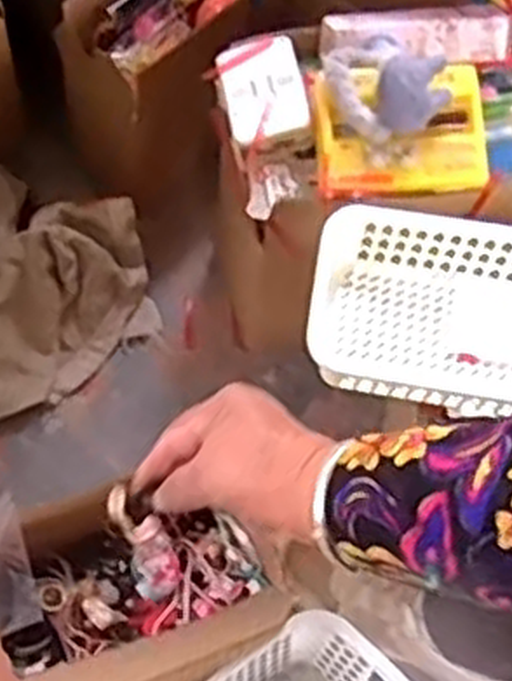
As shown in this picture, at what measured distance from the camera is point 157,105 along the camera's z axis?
87.8cm

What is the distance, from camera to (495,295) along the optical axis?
723mm

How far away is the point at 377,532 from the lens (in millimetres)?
432

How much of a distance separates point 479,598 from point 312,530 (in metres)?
0.086

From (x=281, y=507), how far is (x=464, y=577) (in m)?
0.099

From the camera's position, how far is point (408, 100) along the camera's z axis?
2.280 feet

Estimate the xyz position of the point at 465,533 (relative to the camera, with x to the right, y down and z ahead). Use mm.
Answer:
(82, 77, 400)

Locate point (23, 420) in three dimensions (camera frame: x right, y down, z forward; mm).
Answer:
(-204, 70, 855)

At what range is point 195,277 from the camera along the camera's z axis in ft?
3.117

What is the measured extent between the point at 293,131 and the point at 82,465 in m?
0.332

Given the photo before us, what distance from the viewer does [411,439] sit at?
444 mm

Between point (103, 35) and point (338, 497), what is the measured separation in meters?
0.606

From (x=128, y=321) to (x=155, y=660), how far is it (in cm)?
34.4

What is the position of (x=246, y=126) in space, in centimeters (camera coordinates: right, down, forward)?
(-0.9, -15.6, 75.3)

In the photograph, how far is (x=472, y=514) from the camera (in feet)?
1.298

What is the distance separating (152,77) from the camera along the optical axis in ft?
2.818

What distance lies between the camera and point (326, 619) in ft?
2.282

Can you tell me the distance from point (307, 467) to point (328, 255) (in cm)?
24.7
